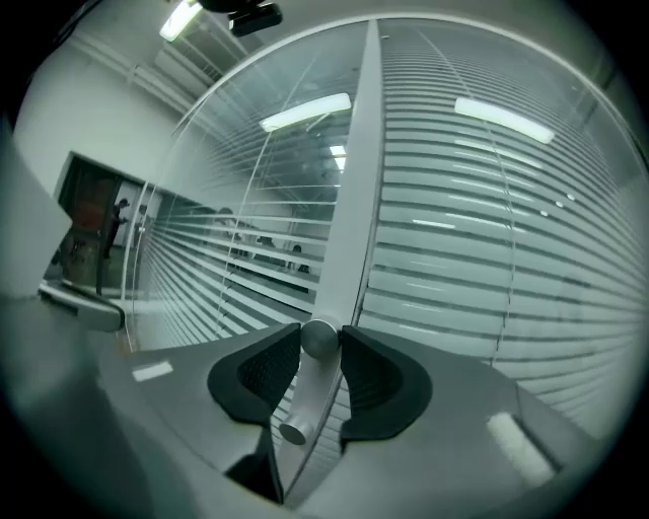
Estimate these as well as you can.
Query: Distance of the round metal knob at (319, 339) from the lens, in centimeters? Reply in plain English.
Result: In this image, the depth of the round metal knob at (319, 339) is roughly 10.0 cm.
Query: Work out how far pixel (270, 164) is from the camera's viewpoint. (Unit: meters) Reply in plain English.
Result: Pixel (270, 164) appears at a camera distance of 0.217 m.
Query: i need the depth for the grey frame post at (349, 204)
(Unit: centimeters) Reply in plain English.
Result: Measured from the camera, the grey frame post at (349, 204) is 11.8 cm away.
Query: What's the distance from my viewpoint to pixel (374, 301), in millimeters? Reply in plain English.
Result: Along the camera's viewing axis, pixel (374, 301) is 134 mm out.
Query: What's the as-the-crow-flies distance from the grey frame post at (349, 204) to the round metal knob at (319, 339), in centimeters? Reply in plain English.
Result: The round metal knob at (319, 339) lies at a distance from the grey frame post at (349, 204) of about 10.4 cm.
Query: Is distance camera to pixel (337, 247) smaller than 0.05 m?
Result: No.
